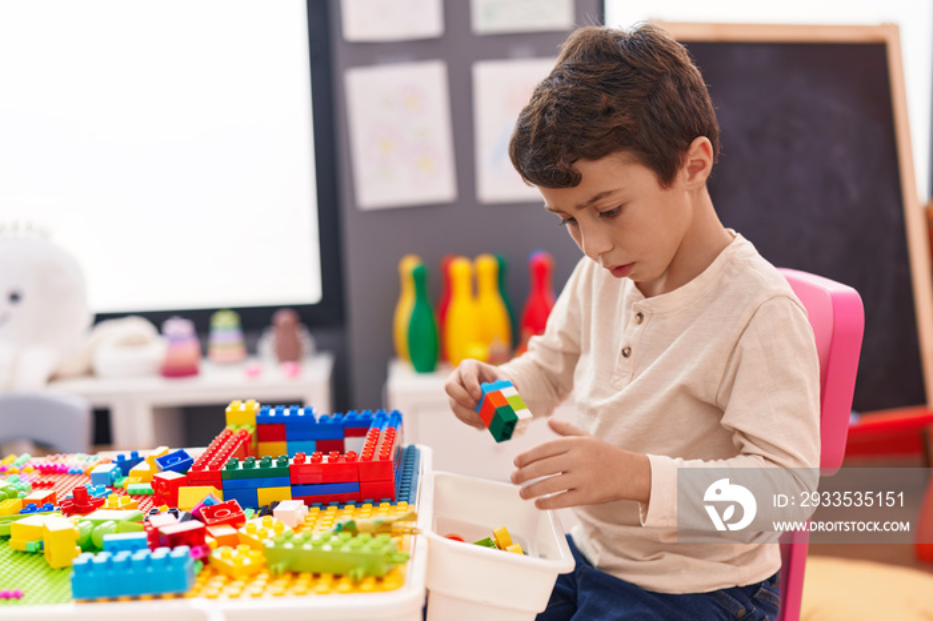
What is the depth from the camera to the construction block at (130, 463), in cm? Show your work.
Opposite edges: (119, 468), (137, 450)
Actual span across the line of sight: about 2.8 cm
Apparent span = sqrt((137 - 119)^2 + (468 - 450)^2) = 25 px
Focal length: about 800 px
Distance from the camera = focal length * actual span / apparent span = 800 * 2.8 / 25 = 89.6 cm
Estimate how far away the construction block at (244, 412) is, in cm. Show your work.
Opposite edges: (225, 409), (259, 409)
Actual span across the line of sight: about 3.8 cm
Apparent span = 259 - 225 = 34 px
Distance from the camera = focal length * actual span / apparent span = 800 * 3.8 / 34 = 89.4 cm
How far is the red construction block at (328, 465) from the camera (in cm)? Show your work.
Opposite edges: (289, 468), (358, 466)
Actual span across the line of sight: about 6.5 cm
Apparent span = sqrt((358 - 289)^2 + (468 - 466)^2) = 69 px
Distance from the camera = focal length * actual span / apparent span = 800 * 6.5 / 69 = 75.4 cm
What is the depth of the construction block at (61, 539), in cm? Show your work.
Opposite edges: (61, 517), (61, 567)
Actual span across the line of sight: about 4.2 cm
Apparent span = 567 - 517 = 50 px
Distance from the camera = focal length * actual span / apparent span = 800 * 4.2 / 50 = 67.2 cm
